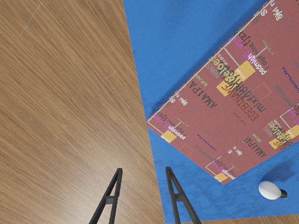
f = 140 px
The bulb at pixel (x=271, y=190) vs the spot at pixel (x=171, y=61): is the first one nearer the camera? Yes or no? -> No.
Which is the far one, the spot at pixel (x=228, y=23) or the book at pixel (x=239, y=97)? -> The book at pixel (x=239, y=97).
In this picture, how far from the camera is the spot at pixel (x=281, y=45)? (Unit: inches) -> Approx. 5.0 in.
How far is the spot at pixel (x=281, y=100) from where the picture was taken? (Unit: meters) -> Approx. 0.150 m.
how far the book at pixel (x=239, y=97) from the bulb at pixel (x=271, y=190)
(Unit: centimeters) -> Approx. 15.5 cm.
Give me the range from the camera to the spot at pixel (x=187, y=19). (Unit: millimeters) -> Approx. 128 mm.
